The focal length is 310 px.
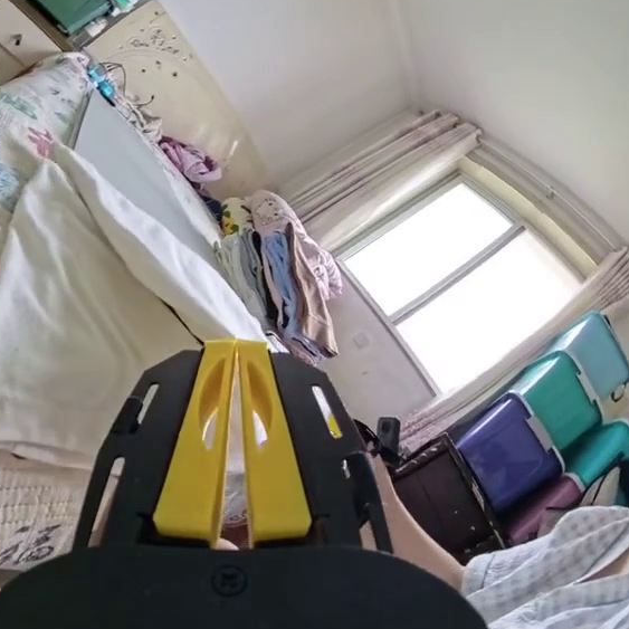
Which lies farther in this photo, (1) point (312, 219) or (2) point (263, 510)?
(1) point (312, 219)

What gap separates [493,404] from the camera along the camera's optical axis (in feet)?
5.62

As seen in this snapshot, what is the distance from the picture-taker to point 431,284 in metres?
2.81

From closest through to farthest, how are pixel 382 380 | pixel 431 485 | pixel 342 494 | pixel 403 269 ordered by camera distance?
pixel 342 494
pixel 431 485
pixel 382 380
pixel 403 269

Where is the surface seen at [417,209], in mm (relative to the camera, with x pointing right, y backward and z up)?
(1104, -3174, 1082)

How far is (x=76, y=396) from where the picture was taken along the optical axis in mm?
155

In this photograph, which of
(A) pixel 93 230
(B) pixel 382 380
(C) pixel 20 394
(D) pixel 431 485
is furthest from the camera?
(B) pixel 382 380

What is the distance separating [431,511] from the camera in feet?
4.15

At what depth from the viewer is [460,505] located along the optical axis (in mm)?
1244

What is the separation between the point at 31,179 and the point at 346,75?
3.42 metres

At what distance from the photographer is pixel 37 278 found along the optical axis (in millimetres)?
165

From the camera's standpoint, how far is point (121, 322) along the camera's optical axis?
0.23 m

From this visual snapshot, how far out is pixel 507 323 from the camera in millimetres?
2440

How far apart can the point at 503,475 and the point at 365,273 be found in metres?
2.17

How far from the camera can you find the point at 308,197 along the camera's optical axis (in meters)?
3.08

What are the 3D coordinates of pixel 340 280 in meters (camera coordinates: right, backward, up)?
(0.197, -2.389, 0.252)

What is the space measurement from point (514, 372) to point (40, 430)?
2.33 metres

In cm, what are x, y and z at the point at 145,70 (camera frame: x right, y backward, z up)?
(-114.7, -174.4, 191.4)

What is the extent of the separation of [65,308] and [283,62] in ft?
10.33

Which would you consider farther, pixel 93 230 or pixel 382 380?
pixel 382 380

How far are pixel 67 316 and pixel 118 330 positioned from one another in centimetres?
5.3

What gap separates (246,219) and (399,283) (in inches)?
58.80

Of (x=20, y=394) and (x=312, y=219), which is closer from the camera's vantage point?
(x=20, y=394)
